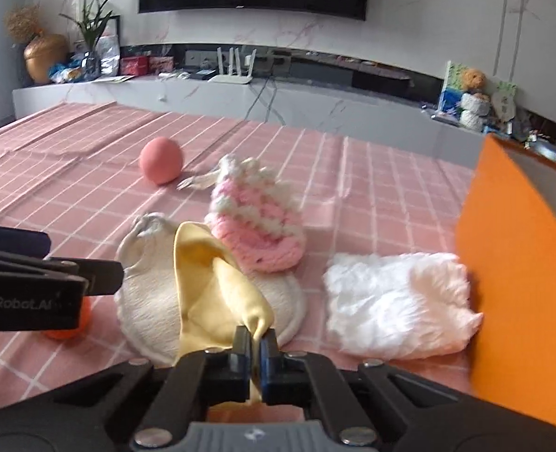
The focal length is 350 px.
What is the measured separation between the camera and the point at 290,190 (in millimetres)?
303

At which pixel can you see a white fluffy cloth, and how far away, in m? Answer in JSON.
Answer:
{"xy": [398, 304], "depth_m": 0.212}

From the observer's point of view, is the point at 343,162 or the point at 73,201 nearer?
the point at 73,201

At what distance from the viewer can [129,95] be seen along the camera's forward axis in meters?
1.69

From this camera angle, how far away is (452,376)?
19.5 centimetres

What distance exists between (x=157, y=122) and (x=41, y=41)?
78.23 inches

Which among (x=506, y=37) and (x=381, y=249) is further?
(x=506, y=37)

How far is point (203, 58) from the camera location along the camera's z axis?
5.776 feet

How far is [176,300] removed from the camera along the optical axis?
0.733ft

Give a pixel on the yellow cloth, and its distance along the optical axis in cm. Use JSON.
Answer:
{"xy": [216, 290], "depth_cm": 16.2}

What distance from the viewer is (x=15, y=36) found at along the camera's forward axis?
1.59 m

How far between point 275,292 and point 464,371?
0.15 metres

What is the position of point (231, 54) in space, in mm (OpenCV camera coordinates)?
(-232, -909, 1680)

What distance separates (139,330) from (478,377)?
0.22m

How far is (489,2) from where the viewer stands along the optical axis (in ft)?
4.03

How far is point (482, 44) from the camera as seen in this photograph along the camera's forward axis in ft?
4.46

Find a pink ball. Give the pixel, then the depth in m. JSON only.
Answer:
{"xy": [161, 166], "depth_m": 0.361}

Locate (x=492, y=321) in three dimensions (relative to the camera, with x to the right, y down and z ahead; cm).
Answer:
(14.4, 6.0, 19.5)

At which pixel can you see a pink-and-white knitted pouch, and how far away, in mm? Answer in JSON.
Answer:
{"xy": [258, 229], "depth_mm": 256}

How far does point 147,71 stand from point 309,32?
971 mm

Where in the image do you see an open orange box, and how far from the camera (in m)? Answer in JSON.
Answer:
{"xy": [542, 276], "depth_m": 0.146}
